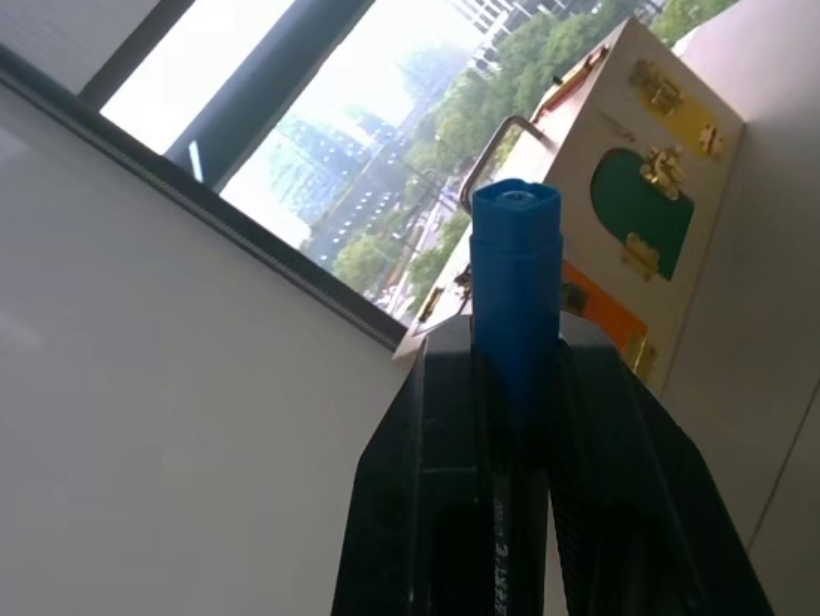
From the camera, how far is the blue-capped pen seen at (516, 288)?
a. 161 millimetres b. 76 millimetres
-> b
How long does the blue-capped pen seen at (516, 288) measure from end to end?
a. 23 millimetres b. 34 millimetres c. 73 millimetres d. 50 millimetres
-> b
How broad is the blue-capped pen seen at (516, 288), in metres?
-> 0.011 metres
